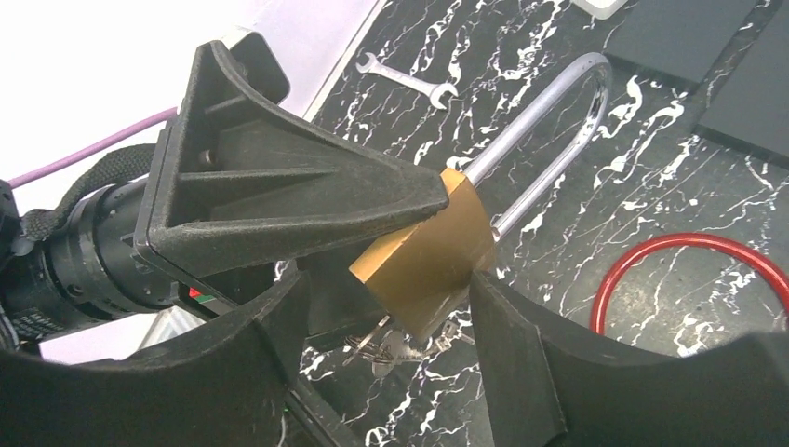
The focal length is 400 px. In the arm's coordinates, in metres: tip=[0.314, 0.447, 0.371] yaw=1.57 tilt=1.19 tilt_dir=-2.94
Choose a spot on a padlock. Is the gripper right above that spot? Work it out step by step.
Padlock: at (428, 256)
Where the gripper would land: (373, 275)
Gap right in the picture ≈ 0.028 m
Gap up in the picture ≈ 0.002 m
Picture right, in the arm's axes = (cos(yaw), sin(yaw)) = (cos(1.57), sin(1.57)) = (0.001, 1.000)
Picture up, in the arm's axes = (-sin(yaw), cos(yaw)) = (-1.000, 0.001)
Move = gap right × picture right + gap up × picture up = 0.028 × (0.001, 1.000) + 0.002 × (-1.000, 0.001) = (-0.002, 0.028) m
Target = tip + move = (0.314, 0.447) + (-0.002, 0.028) = (0.312, 0.475) m
Distance to move = √((-0.002)² + 0.028²) = 0.028 m
Lined up (within 0.02 m)? 0.028 ≥ 0.02, so no
